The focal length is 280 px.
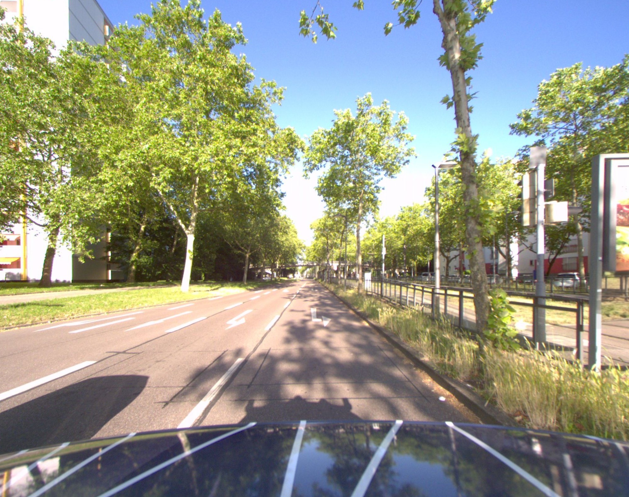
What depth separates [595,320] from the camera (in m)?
3.33

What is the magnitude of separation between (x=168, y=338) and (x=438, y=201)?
8.59 m

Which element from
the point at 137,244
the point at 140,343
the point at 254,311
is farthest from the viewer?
the point at 137,244

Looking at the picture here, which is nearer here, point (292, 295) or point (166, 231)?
point (292, 295)

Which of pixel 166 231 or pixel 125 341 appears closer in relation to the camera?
pixel 125 341

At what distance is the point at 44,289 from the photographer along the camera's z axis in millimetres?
18827

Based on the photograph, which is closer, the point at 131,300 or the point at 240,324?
the point at 240,324

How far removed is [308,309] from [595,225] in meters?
11.5

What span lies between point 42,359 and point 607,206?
10.1m

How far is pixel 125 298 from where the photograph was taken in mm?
16463

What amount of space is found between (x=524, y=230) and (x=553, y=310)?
8.49 feet

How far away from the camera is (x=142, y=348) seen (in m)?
6.76

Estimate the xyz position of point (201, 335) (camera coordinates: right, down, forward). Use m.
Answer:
(-3.45, 2.60, 8.15)

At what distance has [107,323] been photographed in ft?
34.6

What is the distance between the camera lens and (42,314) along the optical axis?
1065 cm

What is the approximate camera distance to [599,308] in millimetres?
3315

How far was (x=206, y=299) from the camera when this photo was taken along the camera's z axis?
20.5 meters

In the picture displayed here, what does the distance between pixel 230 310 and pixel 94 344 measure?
23.3 feet

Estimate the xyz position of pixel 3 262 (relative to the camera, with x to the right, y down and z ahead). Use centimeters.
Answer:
(-3613, 163, 3131)

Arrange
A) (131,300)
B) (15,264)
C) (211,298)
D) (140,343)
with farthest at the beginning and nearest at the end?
(15,264)
(211,298)
(131,300)
(140,343)

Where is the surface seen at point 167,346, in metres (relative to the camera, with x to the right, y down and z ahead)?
(-3.83, 2.51, 6.94)

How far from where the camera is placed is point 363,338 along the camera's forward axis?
7.23 m

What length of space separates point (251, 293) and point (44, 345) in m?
20.6
